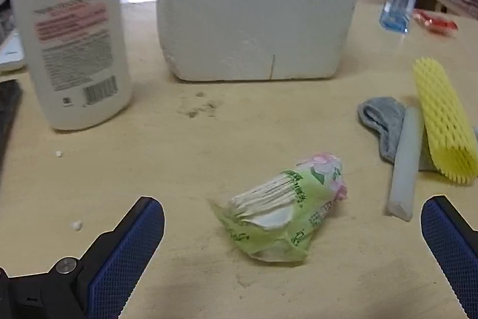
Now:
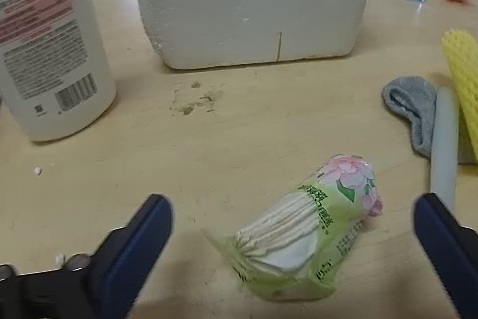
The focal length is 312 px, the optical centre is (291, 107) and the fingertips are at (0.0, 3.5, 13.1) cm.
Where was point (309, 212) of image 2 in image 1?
[288, 188]
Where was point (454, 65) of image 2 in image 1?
[420, 87]
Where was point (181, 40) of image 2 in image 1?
[190, 56]
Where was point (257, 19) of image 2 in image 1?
[255, 42]
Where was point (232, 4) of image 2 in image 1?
[235, 29]
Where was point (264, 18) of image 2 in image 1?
[261, 42]
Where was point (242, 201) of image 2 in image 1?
[236, 186]
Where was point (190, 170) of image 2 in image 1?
[193, 161]
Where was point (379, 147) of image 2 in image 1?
[351, 152]
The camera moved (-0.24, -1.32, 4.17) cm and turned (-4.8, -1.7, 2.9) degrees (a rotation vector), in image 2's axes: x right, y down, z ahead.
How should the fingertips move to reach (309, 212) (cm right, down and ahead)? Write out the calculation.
Same point in image 1: (288, 188)
Lens distortion: small
With the camera's turn undone = (288, 188) rotated by (4.8, 1.7, -2.9) degrees = (301, 160)
Parallax in y = 160 - 212 = -52 px
Pixels from centre = 160 - 107 = 53 px
Depth = (focal length × move down - pixels from centre × move ahead) / parallax = (312 × (-1.32) - 53 × 4.17) / (-52) = (-411.84 - 221.01) / (-52) = -632.85 / (-52) = 12.2 cm
Right of the camera = (x - centre x) × depth / focal length = (309 - 291) × 12.2 / 312 = 0.7 cm
Down from the camera = (y - centre y) × depth / focal length = (212 - 107) × 12.2 / 312 = 4.1 cm
From the fingertips = (right, down, depth) - fingertips = (0.7, 4.1, 12.2) - (0.0, 3.5, 13.1) = (0.7, 0.6, -0.9) cm
Is that point where the fingertips would close? yes
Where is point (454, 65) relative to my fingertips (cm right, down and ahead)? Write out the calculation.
Same point in image 1: (420, 87)
Lens distortion: too large to triangulate
Estimated depth ≈ 20.6 cm
Right of the camera ≈ 12.0 cm
Down from the camera ≈ -3.1 cm
From the fingertips = (right, down, depth) - fingertips = (12.0, -3.1, 20.6) - (0.0, 3.5, 13.1) = (12.0, -6.6, 7.5) cm
Is that point where the fingertips would close? no
